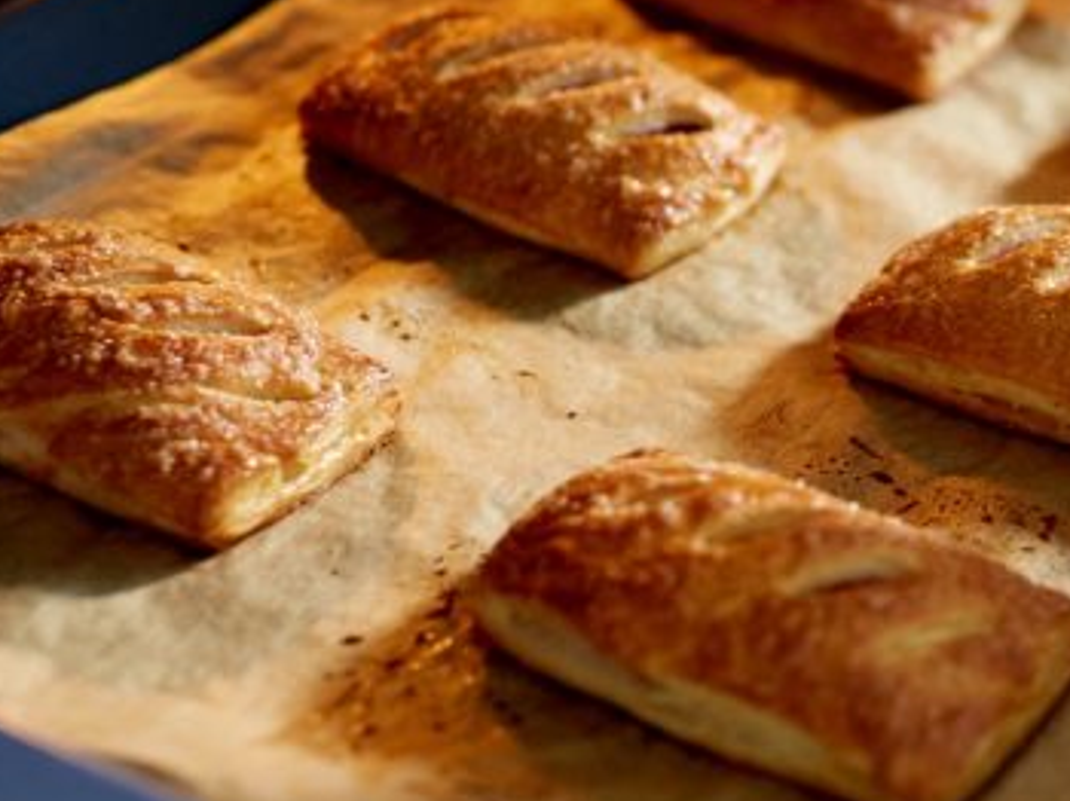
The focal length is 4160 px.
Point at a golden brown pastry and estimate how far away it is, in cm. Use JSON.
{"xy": [781, 631], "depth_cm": 82.4}
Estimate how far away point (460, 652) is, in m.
0.864
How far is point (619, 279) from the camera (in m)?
1.011
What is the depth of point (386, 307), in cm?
99.8
